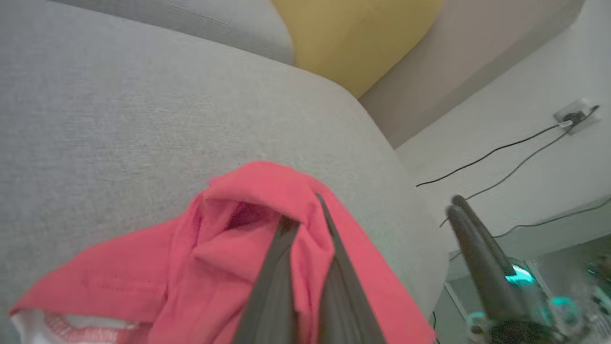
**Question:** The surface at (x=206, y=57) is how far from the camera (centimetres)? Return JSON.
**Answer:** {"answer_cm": 31.4}

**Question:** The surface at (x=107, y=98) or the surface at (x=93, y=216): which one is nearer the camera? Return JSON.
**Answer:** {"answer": "surface at (x=93, y=216)"}

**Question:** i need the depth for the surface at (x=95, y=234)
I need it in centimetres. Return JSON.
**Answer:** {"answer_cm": 13.2}

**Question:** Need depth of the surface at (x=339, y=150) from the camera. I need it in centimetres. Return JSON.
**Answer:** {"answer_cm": 38.1}

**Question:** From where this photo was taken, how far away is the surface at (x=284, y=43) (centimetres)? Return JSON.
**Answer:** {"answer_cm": 59.1}

